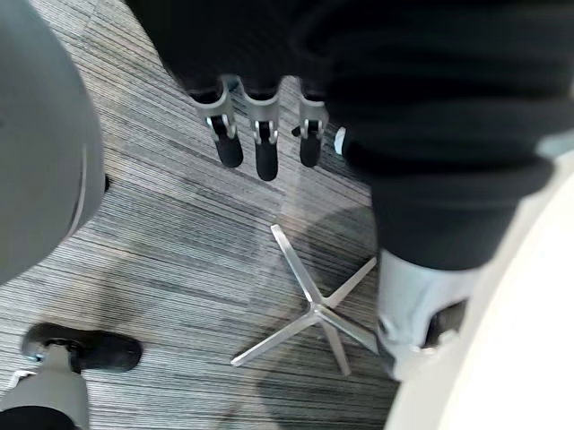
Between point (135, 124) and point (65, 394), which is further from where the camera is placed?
point (135, 124)

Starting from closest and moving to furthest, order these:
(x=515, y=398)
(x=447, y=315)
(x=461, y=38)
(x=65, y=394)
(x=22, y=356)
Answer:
(x=461, y=38)
(x=447, y=315)
(x=515, y=398)
(x=65, y=394)
(x=22, y=356)

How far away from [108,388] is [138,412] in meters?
0.079

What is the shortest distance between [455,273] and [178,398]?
0.682 meters

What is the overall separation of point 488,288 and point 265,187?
55.8cm

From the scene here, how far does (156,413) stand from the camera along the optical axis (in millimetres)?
554

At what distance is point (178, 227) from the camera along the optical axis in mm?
559

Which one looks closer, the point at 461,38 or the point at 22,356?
the point at 461,38

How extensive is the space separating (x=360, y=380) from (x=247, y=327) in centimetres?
38.3

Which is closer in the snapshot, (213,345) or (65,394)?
(65,394)

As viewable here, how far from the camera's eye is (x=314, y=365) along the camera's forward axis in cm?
70.6

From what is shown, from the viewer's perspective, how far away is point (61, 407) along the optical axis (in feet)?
0.982

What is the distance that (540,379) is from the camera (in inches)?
4.17

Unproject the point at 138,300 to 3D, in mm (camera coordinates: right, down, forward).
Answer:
(-306, 151, 533)

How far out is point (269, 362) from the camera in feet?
2.147

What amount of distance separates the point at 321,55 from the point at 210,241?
0.571 metres

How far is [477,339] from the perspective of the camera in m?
0.107

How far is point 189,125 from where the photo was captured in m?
0.562

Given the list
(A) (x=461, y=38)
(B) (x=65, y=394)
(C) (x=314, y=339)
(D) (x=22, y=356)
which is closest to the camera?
(A) (x=461, y=38)

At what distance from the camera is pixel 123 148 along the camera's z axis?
511mm

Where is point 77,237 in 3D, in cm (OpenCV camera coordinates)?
(-38.9, 2.6, 48.8)

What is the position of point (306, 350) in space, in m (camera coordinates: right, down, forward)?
(0.029, 0.325, 0.695)

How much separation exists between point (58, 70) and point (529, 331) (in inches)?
11.69
